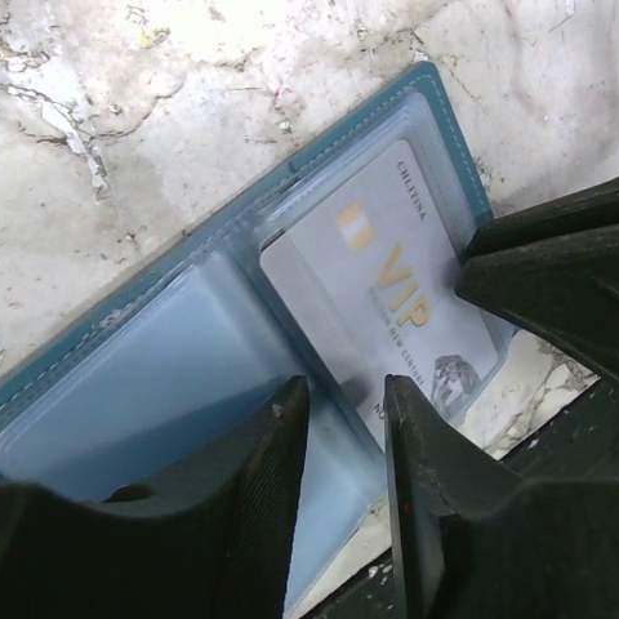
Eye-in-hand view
**What distance is the white credit card from the robot's fingertips in centimeters? Round it. Return JSON.**
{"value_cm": 3}

**What is the distance between the camera and the card holder at (152, 374) in centimeters? Round it. Return JSON.**
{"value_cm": 12}

**Estimate the left/right move needed to align the gripper with the card holder at (152, 374). Answer in centimeters. Round it. Return JSON. Count right as positive.**
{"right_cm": -4}

